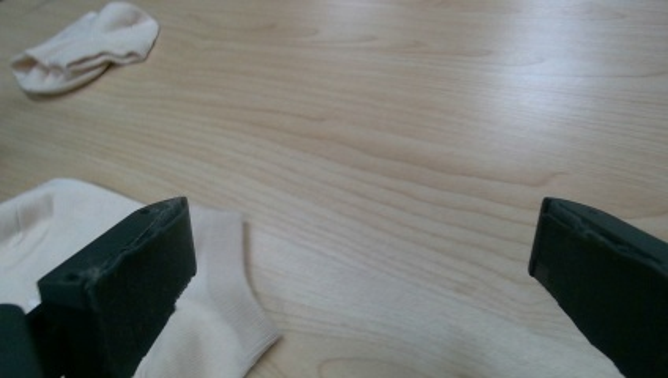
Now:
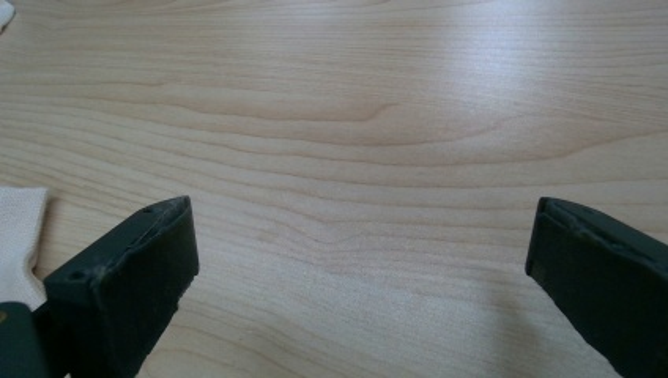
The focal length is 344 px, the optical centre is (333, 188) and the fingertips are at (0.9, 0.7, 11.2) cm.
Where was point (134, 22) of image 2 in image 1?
[280, 52]
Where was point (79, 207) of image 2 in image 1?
[269, 234]
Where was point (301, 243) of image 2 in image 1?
[498, 300]
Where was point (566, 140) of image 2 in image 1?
out of view
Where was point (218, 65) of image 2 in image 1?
[376, 108]
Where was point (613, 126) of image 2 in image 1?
out of view
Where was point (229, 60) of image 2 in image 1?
[386, 104]
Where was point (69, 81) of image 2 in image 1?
[229, 104]
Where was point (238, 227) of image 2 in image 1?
[433, 276]
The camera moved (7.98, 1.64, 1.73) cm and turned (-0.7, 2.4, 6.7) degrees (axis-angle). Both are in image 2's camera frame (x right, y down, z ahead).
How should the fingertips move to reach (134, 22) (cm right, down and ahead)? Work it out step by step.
Match in image 1: (280, 52)
Lens distortion: small
Corrected for the turn = (280, 52) rotated by (0.7, -2.4, -6.7) degrees = (249, 54)
Parallax in x = 249 - 134 = 115 px
Pixels from centre = 249 - 333 = -84 px
Depth = (focal length * move right - pixels from centre * move ahead) / parallax = (344 * 7.98 - (-84) * 1.73) / 115 = (2745.12 - (-145.32)) / 115 = 2890.44 / 115 = 25.1 cm
Right of the camera ~ -14.6 cm
Down from the camera ~ -12.3 cm
From the fingertips = (right, down, depth) - fingertips = (-14.6, -12.3, 25.1) - (0.9, 0.7, 11.2) = (-15.5, -13.0, 13.9) cm
Between the fingers? no
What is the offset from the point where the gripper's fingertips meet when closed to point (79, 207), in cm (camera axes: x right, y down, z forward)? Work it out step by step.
Match in image 1: (269, 234)
Lens distortion: small
Corrected for the turn = (269, 234) rotated by (0.7, -2.4, -6.7) degrees = (260, 238)
Parallax in x = 260 - 79 = 181 px
Pixels from centre = 260 - 333 = -73 px
Depth = (focal length * move right - pixels from centre * move ahead) / parallax = (344 * 7.98 - (-73) * 1.73) / 181 = (2745.12 - (-126.29)) / 181 = 2871.41 / 181 = 15.9 cm
Right of the camera ~ -11.9 cm
Down from the camera ~ 0.9 cm
From the fingertips = (right, down, depth) - fingertips = (-11.9, 0.9, 15.9) - (0.9, 0.7, 11.2) = (-12.8, 0.2, 4.7) cm
Between the fingers? no
